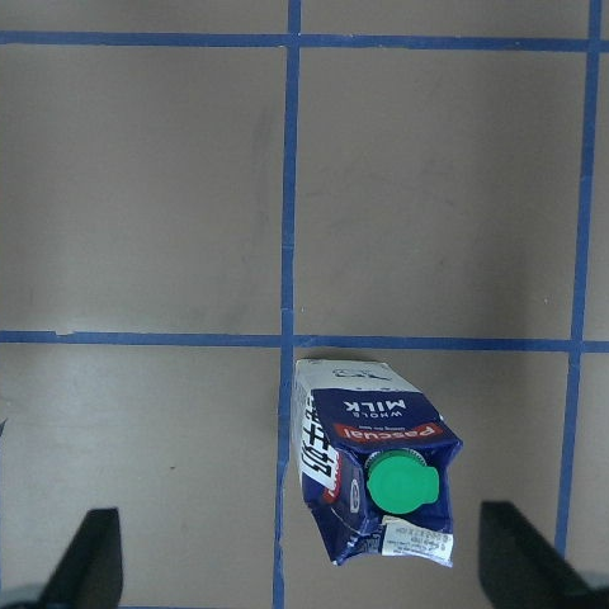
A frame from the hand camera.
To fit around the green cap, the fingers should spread 35 millimetres.
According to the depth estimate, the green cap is 297 millimetres from the camera.
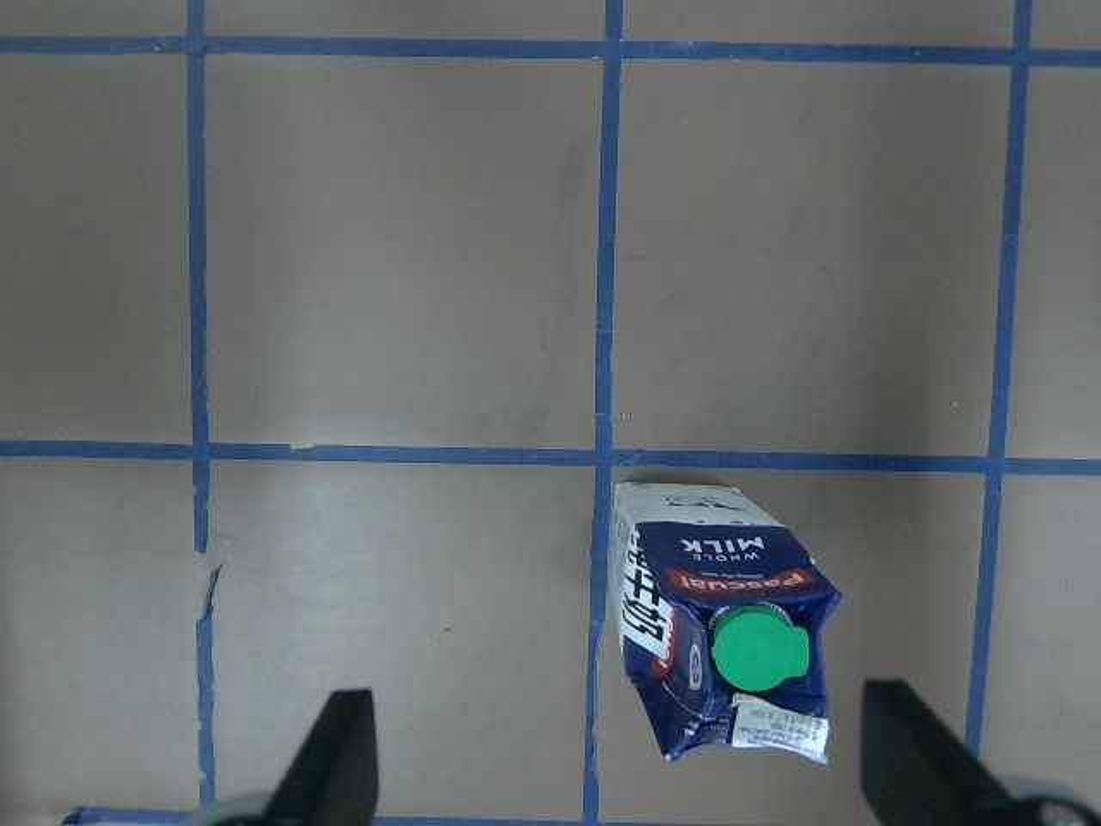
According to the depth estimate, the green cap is 297 millimetres from the camera.
